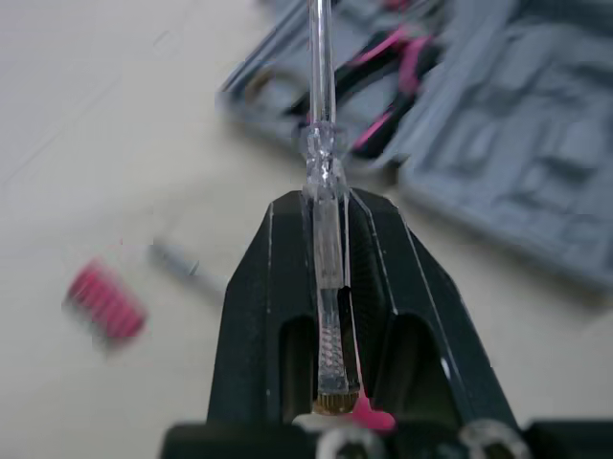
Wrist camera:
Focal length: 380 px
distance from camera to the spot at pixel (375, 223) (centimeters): 7.3
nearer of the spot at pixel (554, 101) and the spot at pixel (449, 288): spot at pixel (449, 288)
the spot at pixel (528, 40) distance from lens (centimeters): 25.4
